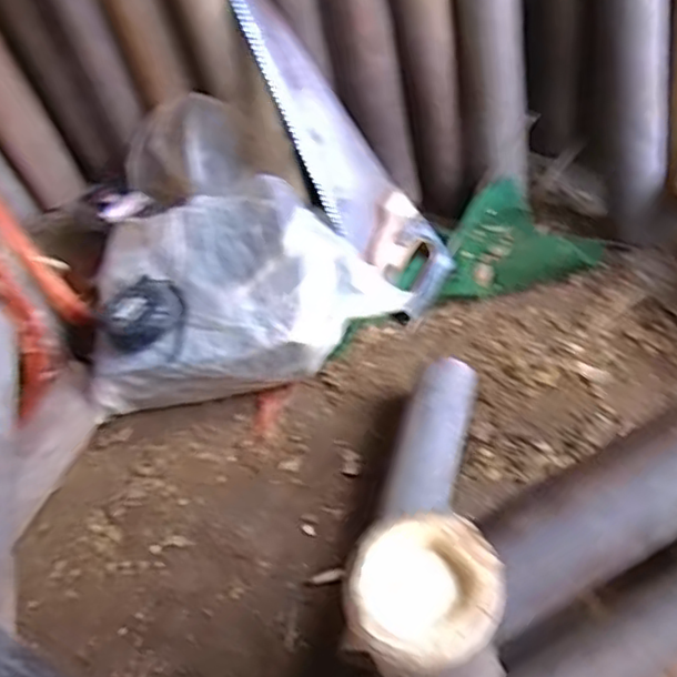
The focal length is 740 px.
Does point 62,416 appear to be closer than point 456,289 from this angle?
Yes

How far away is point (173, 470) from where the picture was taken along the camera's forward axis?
3.079ft

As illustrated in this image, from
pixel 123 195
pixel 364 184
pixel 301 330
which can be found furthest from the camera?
pixel 123 195

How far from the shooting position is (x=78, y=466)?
0.95m

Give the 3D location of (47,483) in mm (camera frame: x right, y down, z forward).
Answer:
(-333, 168, 898)

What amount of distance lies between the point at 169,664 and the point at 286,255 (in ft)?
1.58

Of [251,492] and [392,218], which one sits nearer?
[251,492]

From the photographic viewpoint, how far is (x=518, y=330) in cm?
101.4

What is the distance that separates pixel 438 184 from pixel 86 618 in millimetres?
725

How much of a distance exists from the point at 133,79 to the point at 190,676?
31.16 inches

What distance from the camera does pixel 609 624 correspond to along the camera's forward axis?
1.525ft

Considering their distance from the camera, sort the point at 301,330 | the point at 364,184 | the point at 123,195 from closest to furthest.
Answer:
the point at 301,330 < the point at 364,184 < the point at 123,195

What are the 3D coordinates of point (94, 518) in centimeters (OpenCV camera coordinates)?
(-28.3, 21.3, 90.9)

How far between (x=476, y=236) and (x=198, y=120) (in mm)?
422

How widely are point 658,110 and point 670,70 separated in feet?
0.17

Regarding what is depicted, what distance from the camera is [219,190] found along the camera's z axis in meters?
1.08

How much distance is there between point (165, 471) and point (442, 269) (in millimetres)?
455

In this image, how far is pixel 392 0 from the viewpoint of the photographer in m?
0.95

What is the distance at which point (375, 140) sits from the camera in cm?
106.5

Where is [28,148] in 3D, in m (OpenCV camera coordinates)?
(-0.481, -0.300, 1.218)

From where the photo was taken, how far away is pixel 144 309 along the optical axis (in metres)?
0.89

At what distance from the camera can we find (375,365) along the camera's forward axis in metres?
1.01
